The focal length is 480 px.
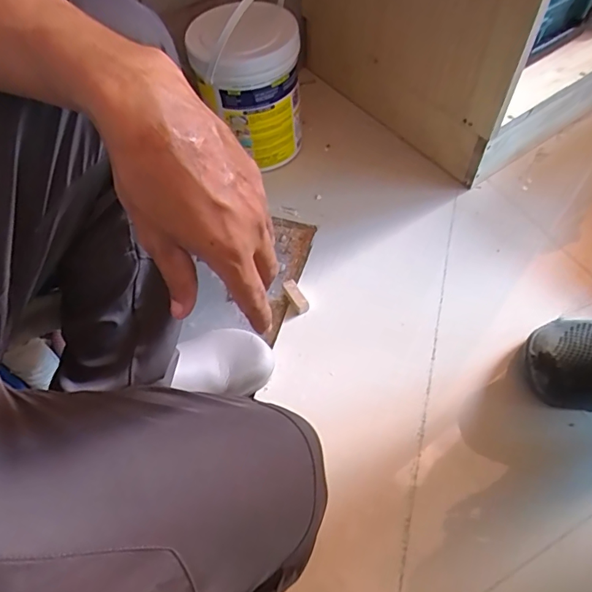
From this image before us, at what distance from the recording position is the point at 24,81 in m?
0.270

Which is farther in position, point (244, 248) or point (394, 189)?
point (394, 189)

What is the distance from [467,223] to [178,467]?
66.0 centimetres

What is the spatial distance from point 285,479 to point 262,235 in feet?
0.525

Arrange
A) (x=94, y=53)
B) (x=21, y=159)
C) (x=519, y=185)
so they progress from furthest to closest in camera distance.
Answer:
(x=519, y=185) → (x=21, y=159) → (x=94, y=53)

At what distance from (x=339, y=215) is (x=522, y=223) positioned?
0.305 m

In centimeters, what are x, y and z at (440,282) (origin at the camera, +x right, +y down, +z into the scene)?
(21.9, -2.1, 71.9)

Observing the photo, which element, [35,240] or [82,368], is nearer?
[35,240]

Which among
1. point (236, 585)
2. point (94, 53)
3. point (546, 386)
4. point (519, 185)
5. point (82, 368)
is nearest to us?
point (94, 53)

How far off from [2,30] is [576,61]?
0.874m

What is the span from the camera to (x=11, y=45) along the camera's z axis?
25.1cm

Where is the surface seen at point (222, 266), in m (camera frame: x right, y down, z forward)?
(-0.041, -0.017, 0.265)

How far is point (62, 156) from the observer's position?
34.1 cm

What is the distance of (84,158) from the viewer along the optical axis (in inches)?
13.70

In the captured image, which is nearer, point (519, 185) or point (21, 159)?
point (21, 159)

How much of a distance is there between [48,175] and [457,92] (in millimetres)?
579

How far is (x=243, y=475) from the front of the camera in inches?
11.94

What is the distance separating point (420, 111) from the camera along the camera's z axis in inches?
32.47

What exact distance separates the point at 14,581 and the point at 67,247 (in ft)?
0.836

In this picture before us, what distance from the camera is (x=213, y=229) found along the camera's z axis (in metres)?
0.251

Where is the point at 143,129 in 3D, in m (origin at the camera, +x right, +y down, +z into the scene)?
(-0.073, -0.080, 0.228)

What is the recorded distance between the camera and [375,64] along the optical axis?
801mm

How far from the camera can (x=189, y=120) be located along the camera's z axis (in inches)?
9.46
